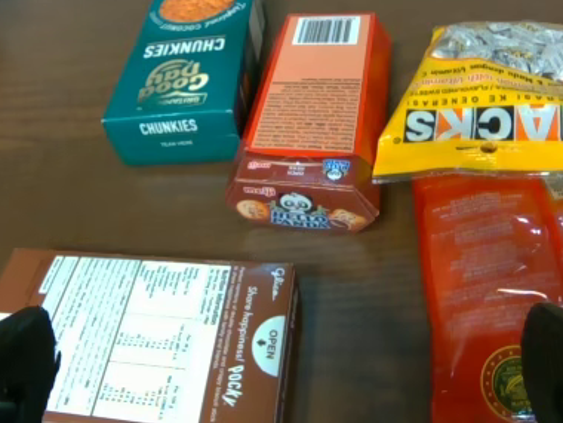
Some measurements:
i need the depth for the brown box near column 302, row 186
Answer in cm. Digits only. 23.2
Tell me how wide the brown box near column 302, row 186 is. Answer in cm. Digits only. 7.0
